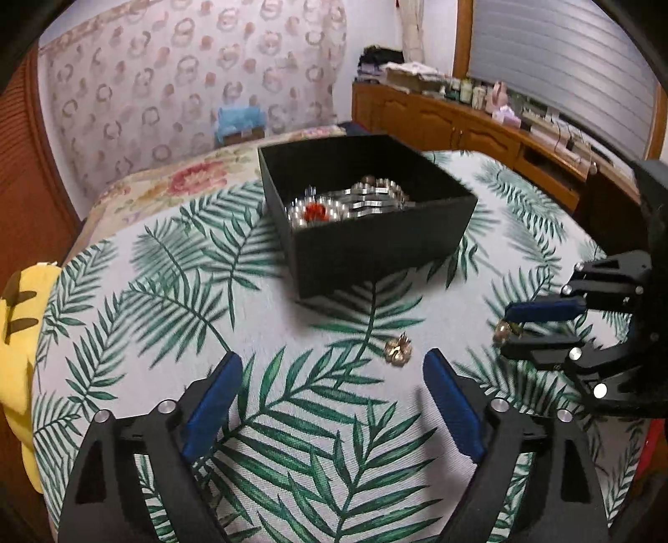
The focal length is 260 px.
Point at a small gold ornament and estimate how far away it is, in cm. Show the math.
Pixel: (399, 350)
Edges: (391, 338), (405, 364)
Size in pixels = √((405 − 391)² + (364 − 338)²) = 30 px
Physical size ≈ 1.6 cm
Distance = focal length × physical size / size in pixels = 260 × 1.6 / 30 = 13.9 cm
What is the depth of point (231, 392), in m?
0.095
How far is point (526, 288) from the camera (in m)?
0.171
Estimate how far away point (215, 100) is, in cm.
136.7
